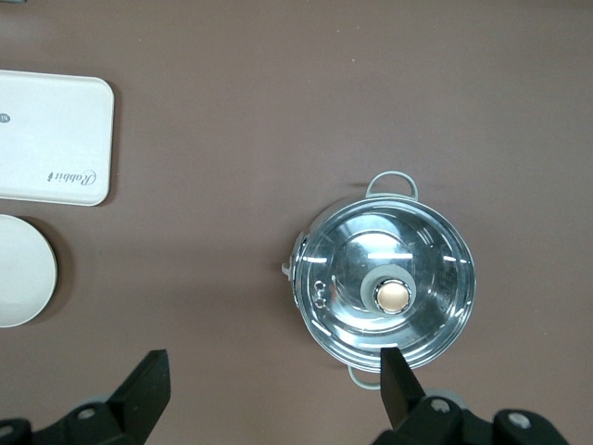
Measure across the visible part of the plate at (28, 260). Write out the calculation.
True size ≈ 17.1 cm
Edges: (28, 224), (28, 321)
Size in pixels = 321 - 224 = 97 px
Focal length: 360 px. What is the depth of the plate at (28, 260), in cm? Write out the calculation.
Depth = focal length × true size / size in pixels = 360 × 17.1 / 97 = 63.5 cm
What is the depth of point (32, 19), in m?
0.61
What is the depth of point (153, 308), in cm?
63.4
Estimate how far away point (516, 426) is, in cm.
9.2
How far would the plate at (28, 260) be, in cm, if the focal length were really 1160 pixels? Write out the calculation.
Depth = focal length × true size / size in pixels = 1160 × 17.1 / 97 = 204.5 cm
